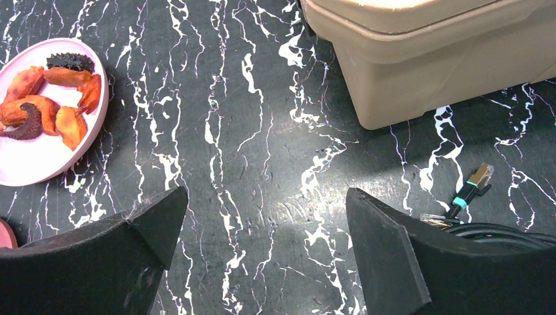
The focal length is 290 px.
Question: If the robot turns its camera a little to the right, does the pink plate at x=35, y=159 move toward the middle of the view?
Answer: No

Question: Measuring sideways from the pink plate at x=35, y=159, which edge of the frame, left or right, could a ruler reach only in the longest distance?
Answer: Right

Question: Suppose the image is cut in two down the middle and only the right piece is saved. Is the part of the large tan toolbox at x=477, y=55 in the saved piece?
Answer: Yes

